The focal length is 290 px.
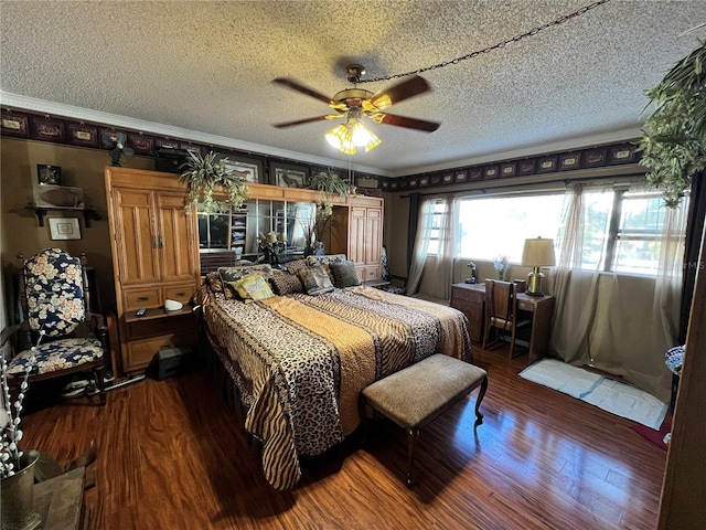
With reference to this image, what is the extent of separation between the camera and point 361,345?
2.00m

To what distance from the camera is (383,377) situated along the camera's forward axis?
6.90ft

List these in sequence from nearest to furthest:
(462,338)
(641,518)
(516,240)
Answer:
1. (641,518)
2. (462,338)
3. (516,240)

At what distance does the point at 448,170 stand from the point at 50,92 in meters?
4.57

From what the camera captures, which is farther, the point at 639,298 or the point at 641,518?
the point at 639,298

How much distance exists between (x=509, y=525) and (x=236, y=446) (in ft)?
5.56

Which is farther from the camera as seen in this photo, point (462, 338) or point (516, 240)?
point (516, 240)

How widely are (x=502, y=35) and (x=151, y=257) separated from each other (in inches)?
132

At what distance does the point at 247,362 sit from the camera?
1915 millimetres

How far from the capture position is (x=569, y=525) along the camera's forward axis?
1.49 meters

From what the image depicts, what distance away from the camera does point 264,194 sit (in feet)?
11.5

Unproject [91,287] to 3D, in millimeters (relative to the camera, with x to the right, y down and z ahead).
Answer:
(-2675, 231, 2914)

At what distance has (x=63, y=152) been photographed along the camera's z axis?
8.89 feet

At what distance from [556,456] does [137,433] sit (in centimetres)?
295

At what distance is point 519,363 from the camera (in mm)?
3248

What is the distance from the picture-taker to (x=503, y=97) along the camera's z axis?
2.28m

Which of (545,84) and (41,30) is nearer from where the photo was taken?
(41,30)

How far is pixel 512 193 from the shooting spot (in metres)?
3.86

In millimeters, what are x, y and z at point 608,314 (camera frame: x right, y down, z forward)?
(2812, 540, 3143)

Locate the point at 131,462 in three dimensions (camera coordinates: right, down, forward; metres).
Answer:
(-1.41, 1.26, 1.82)

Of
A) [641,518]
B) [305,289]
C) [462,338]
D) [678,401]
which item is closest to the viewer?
[678,401]

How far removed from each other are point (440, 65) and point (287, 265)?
8.49 ft

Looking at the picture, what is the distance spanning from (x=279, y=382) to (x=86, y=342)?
200 cm
